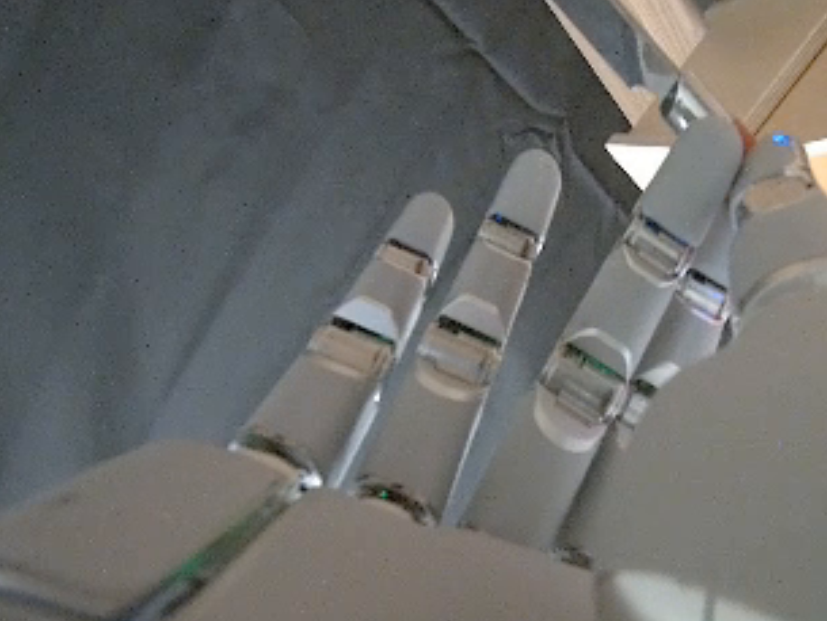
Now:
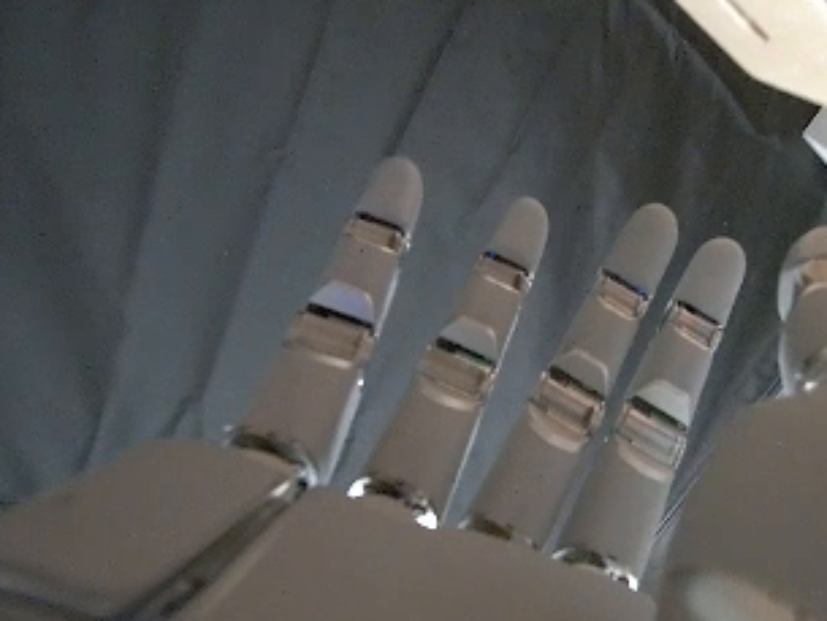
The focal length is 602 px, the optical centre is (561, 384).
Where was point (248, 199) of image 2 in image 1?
[292, 333]
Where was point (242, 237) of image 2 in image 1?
[279, 364]
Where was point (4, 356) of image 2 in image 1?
[29, 451]
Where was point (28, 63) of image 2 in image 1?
[148, 210]
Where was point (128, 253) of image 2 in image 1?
[177, 368]
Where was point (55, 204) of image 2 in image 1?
[128, 320]
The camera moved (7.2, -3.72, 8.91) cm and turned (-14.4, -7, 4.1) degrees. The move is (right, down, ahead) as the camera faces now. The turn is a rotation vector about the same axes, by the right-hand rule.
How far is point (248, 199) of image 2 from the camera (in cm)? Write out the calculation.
Same point in image 1: (292, 333)
Lens distortion: small, but non-square pixels can throw off triangulation
Depth by eye ≈ 55.2 cm
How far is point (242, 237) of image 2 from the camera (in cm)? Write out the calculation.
Same point in image 1: (279, 364)
Lens distortion: small, but non-square pixels can throw off triangulation
Depth by eye ≈ 56.9 cm
